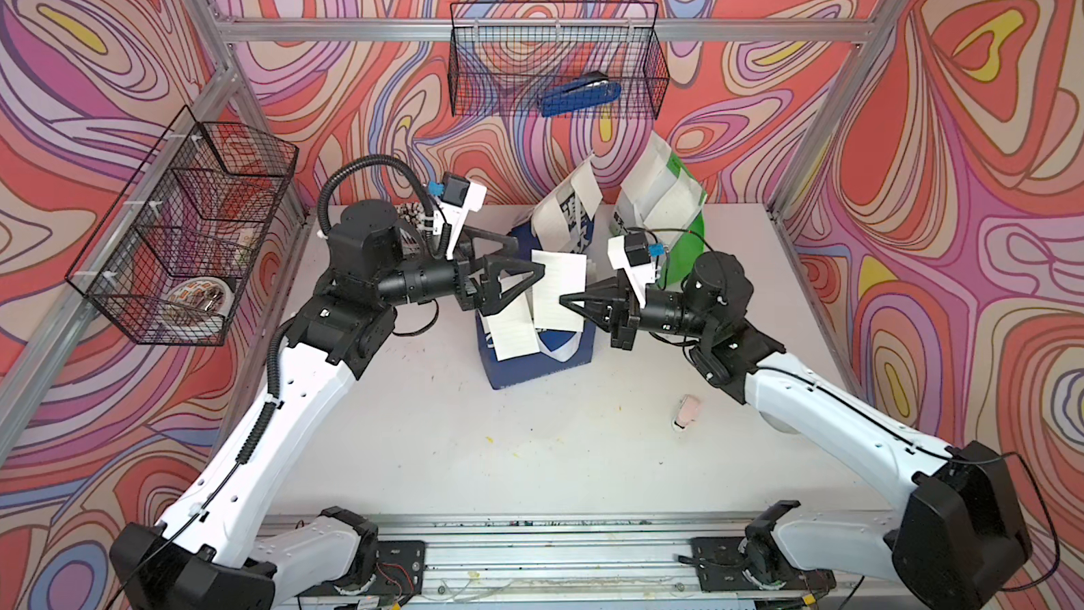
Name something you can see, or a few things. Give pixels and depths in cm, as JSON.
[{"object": "blue stapler in basket", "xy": [594, 87], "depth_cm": 90.2}]
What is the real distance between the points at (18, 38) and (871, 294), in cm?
132.1
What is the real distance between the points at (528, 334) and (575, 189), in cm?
31.4
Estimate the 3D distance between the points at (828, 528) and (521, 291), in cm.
44.2
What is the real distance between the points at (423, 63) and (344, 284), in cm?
61.9
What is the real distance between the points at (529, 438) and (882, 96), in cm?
90.0
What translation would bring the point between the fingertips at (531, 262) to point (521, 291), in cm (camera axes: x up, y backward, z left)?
-3.2, 5.3, 1.3
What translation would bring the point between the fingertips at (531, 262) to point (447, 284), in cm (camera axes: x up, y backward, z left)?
-2.4, 4.8, 9.6
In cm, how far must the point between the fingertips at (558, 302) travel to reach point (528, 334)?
14.2
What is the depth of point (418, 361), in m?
0.976
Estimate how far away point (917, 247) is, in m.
0.827
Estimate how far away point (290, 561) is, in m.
0.507
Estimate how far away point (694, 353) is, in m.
0.623
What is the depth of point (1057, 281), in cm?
61.9
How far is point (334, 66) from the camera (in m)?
0.979
